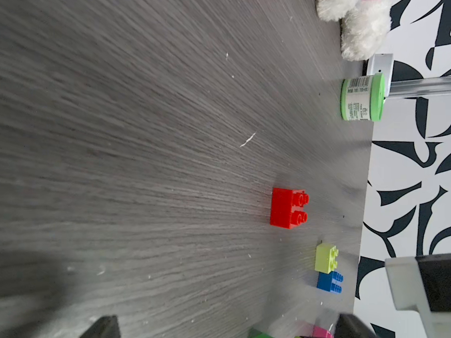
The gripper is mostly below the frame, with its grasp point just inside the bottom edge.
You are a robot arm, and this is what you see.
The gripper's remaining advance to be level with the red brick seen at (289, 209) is 13.3 cm.
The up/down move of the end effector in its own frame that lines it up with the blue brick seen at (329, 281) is 20.5 cm down.
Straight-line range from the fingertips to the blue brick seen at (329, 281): 33.6 cm.
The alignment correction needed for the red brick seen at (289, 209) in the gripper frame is 5.8 cm right and 3.7 cm down.
